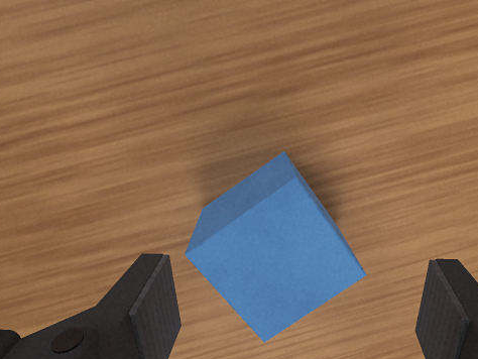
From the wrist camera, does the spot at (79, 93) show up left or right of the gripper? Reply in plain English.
The lateral correction needed for the spot at (79, 93) is to the left.
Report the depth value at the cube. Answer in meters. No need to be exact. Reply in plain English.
Looking through the camera, the cube is about 0.12m away.
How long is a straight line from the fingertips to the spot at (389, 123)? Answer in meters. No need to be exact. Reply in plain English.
Distance from the fingertips to the spot at (389, 123): 0.11m.
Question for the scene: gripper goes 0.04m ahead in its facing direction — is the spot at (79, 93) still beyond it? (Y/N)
Y
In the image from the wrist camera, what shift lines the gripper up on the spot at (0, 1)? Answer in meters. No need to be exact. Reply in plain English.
Aligning the claw with the spot at (0, 1) in the tool frame takes 0.12m left and 0.07m up.
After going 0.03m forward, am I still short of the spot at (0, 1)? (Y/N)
Y
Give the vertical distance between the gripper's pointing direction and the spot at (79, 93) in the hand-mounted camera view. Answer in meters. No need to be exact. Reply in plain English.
The gripper's vertical error to the spot at (79, 93), expressed in its own frame, is 0.03m up.
